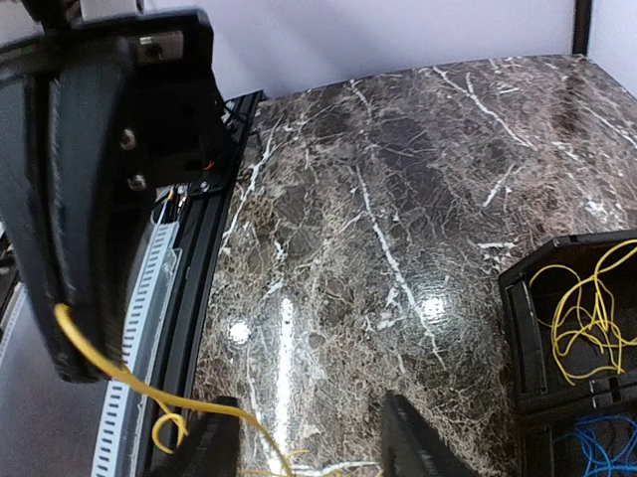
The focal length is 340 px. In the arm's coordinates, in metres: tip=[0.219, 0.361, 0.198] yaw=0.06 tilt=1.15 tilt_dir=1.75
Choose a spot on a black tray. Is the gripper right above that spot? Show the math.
Black tray: at (544, 397)
Going straight down, the gripper lands at: (371, 448)
Gap right in the picture ≈ 0.127 m
Gap up in the picture ≈ 0.008 m
Picture right, in the arm's axes = (cos(yaw), sin(yaw)) = (cos(0.06), sin(0.06)) = (0.998, 0.060)
Picture up, in the arm's axes = (-sin(yaw), cos(yaw)) = (-0.060, 0.998)
Move = gap right * picture right + gap up * picture up = 0.127 * (0.998, 0.060) + 0.008 * (-0.060, 0.998) = (0.126, 0.016) m
Goal = tip + move = (0.219, 0.361) + (0.126, 0.016) = (0.345, 0.377) m
Distance to move = sqrt(0.126^2 + 0.016^2) = 0.127 m
Lined up (within 0.02 m)? 0.127 >= 0.02, so no
